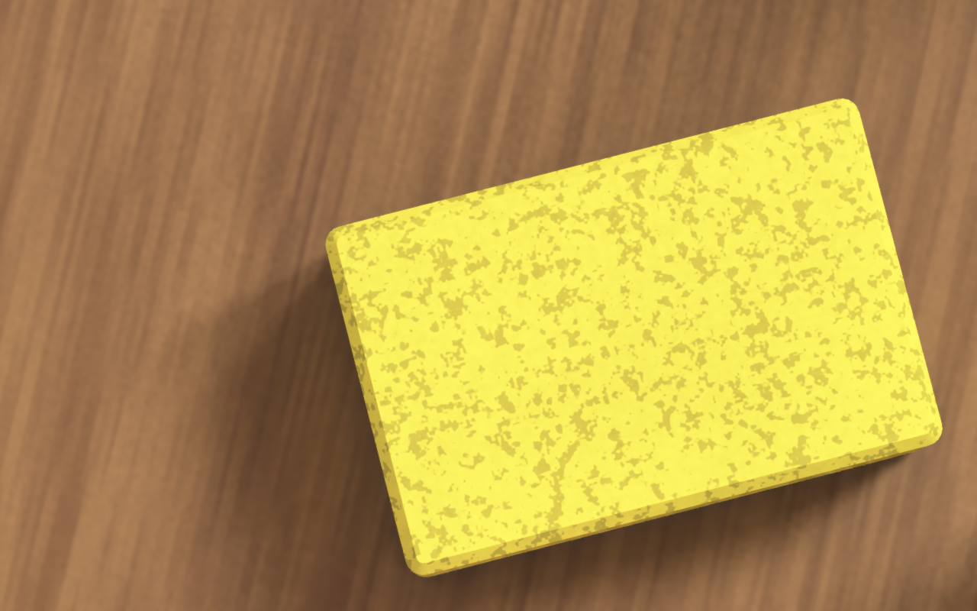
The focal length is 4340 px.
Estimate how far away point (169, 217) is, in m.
0.794
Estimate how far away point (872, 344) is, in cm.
75.3
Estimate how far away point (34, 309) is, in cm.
79.2
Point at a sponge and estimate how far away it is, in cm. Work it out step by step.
Pixel: (633, 337)
Edges: (366, 406), (899, 269)
Size in the image = sqrt((899 - 366)^2 + (406 - 269)^2) = 550 px
Actual size ≈ 9.6 cm
Depth = focal length * actual size / size in the image = 4340 * 9.6 / 550 = 75.8 cm
